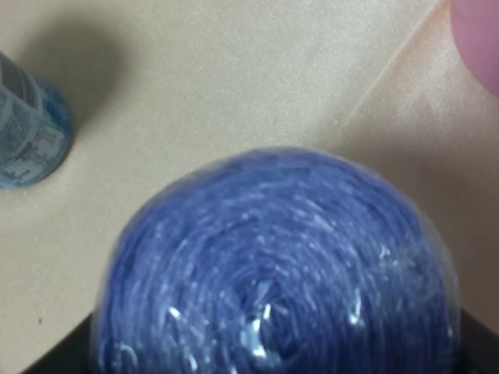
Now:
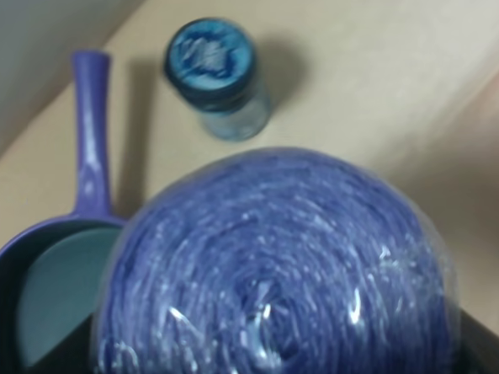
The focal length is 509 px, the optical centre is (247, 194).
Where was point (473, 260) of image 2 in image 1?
hidden
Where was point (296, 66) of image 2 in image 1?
[107, 56]
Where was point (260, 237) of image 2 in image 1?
moved
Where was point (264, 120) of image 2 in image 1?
[57, 147]
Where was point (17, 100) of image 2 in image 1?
out of view
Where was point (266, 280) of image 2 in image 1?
moved
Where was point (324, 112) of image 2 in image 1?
[157, 124]
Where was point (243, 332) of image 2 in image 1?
moved
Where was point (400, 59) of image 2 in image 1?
[266, 29]
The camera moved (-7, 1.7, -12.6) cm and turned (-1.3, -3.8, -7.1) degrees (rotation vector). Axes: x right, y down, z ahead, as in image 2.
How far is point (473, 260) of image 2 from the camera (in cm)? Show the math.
In image 1: hidden, so can't triangulate
Estimated depth ~ 31.4 cm
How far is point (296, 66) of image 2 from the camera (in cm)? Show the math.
In image 1: (107, 56)
Lens distortion: small
Corrected for the turn = (107, 56) rotated by (1.3, 3.8, 7.1) degrees = (160, 32)
Disparity in x = 160 - 296 = -136 px
Pixels from centre = 160 - 247 = -87 px
Depth = (focal length * move right - pixels from centre * move ahead) / disparity = (509 * (-7) - (-87) * (-12.6)) / (-136) = (-3563 - 1096.2) / (-136) = -4659.2 / (-136) = 34.3 cm
